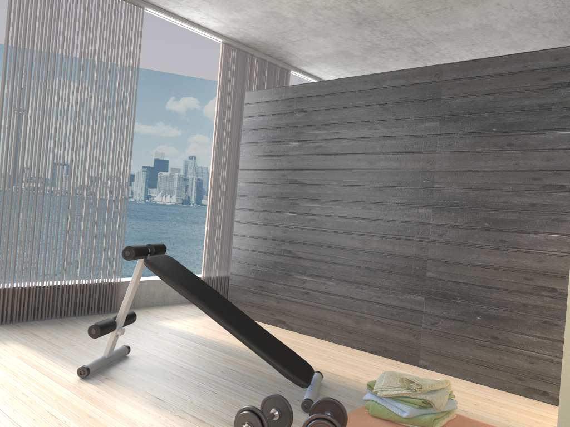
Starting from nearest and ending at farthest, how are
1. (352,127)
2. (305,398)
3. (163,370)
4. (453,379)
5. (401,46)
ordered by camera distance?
(305,398)
(163,370)
(453,379)
(352,127)
(401,46)

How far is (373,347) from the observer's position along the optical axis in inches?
146

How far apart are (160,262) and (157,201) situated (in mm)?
31058

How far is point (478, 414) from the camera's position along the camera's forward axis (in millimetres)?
2667

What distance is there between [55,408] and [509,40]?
4.60 m

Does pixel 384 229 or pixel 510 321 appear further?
pixel 384 229

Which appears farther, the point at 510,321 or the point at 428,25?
the point at 428,25

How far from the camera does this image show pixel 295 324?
420cm

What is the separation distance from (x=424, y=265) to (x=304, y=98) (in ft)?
5.85

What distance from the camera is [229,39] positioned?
5.12 meters

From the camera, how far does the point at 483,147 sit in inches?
128

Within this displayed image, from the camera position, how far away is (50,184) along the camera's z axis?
387cm

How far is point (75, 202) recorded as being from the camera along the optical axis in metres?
4.03

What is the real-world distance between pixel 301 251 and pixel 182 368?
154 centimetres

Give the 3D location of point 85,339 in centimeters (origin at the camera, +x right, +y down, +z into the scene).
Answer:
(-140, 89, 345)

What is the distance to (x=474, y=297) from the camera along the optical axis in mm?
3244

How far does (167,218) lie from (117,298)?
29376 millimetres

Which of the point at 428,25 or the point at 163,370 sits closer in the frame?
the point at 163,370

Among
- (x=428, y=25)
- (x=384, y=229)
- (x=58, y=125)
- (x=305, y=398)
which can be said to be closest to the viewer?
(x=305, y=398)

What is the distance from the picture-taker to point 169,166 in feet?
109

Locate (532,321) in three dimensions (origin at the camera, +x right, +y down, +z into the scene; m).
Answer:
(1.51, 0.66, 3.01)

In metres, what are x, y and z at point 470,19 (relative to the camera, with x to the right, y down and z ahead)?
(1.56, -1.64, 4.16)

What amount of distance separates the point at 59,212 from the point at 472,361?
3254mm
